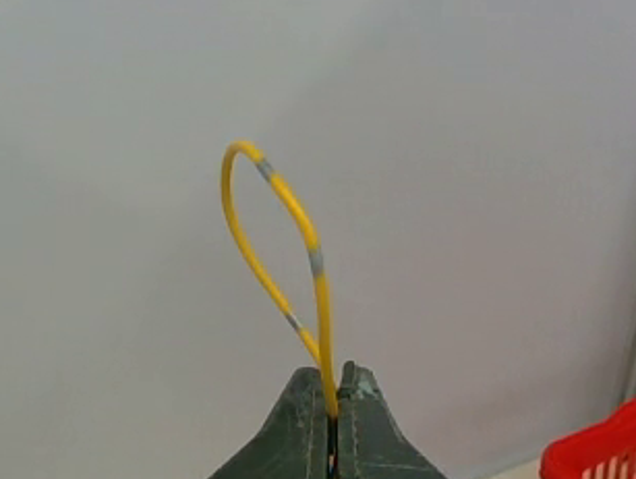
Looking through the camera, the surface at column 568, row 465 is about 638 mm away.
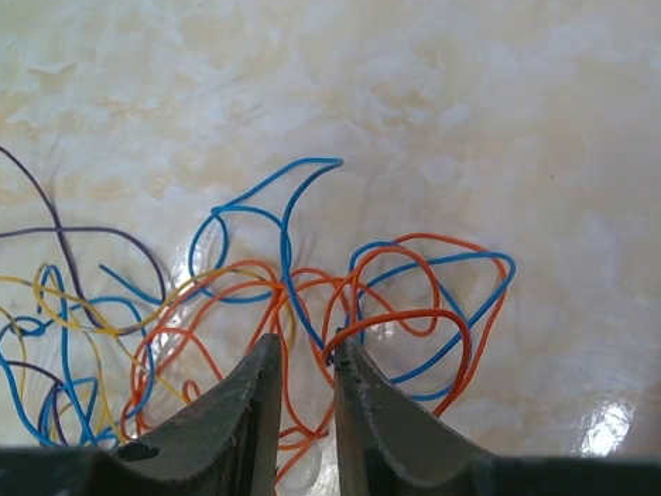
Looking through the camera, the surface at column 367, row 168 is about 225 mm away.
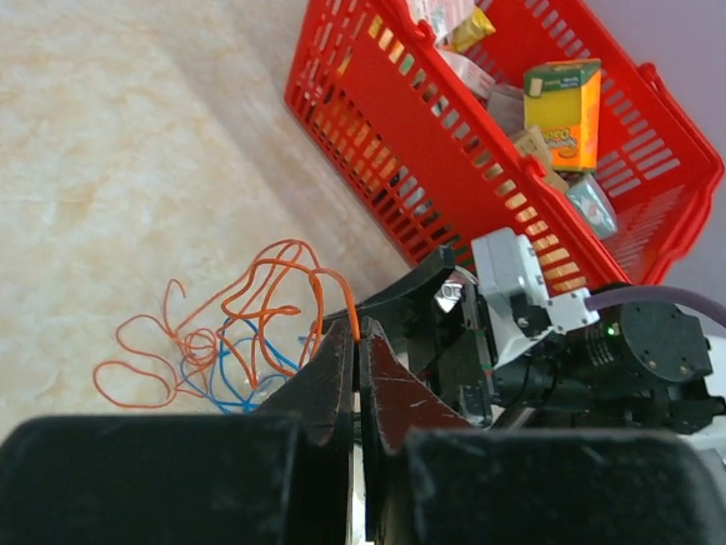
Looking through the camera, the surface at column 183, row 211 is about 510 mm away.
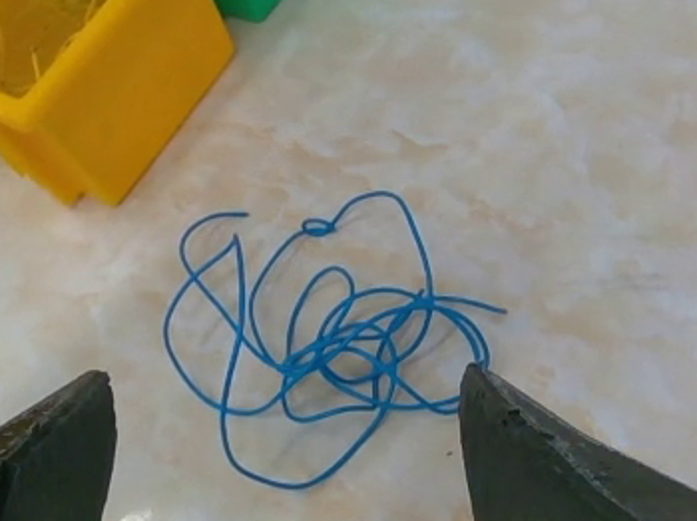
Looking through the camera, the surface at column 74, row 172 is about 324 mm away.
